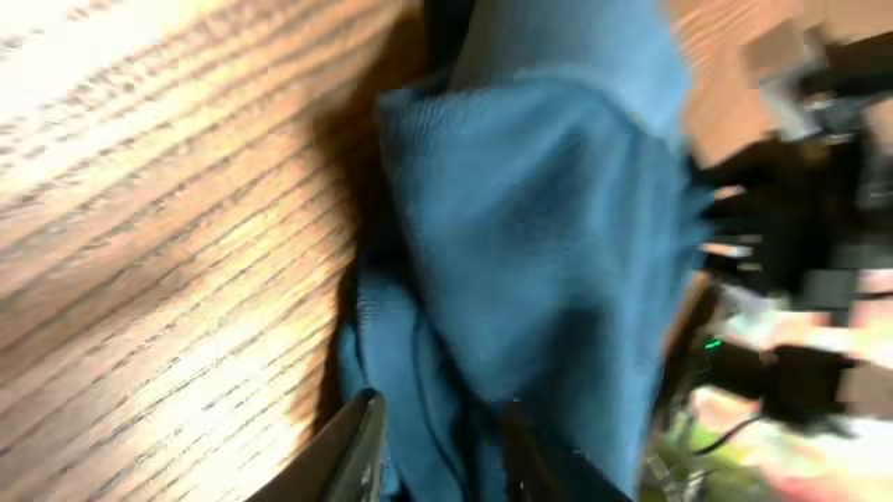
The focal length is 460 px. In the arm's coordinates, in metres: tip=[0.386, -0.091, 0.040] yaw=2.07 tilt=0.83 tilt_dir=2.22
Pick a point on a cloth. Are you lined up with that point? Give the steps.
Cloth: at (532, 258)
Going straight down, the gripper lands at: (307, 326)
Error right in the picture ≈ 0.057 m
Error up in the picture ≈ 0.015 m
Picture right, in the arm's axes = (cos(yaw), sin(yaw)) = (cos(2.07), sin(2.07)) = (-0.479, 0.878)
Picture up, in the arm's axes = (-sin(yaw), cos(yaw)) = (-0.878, -0.479)
Move = error right × picture right + error up × picture up = 0.057 × (-0.479, 0.878) + 0.015 × (-0.878, -0.479) = (-0.040, 0.043) m
Target = tip + move = (0.386, -0.091) + (-0.040, 0.043) = (0.346, -0.048) m
Length of the move = √((-0.040)² + 0.043²) = 0.059 m
Lined up (within 0.02 m)? 0.059 ≥ 0.02, so no
